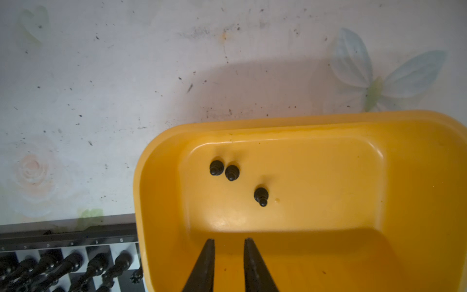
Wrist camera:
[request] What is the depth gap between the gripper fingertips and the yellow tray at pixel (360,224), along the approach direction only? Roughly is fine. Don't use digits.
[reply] Seven centimetres.
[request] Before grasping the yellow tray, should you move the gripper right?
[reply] Yes.
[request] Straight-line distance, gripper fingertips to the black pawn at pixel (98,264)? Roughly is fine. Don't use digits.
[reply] Nineteen centimetres.
